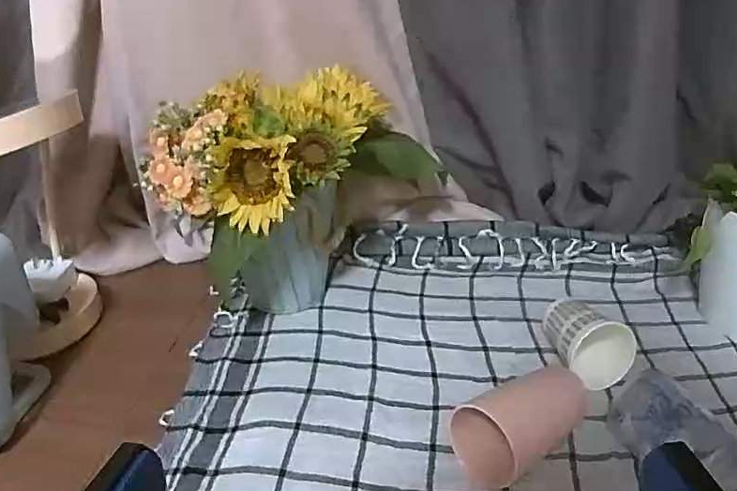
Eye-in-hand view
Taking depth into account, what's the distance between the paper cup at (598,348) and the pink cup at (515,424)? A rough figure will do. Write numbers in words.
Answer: One hundred fifty-four millimetres.
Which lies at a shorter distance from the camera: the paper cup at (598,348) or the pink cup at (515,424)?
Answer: The pink cup.
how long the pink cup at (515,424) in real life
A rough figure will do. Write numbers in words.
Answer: One hundred twenty millimetres.
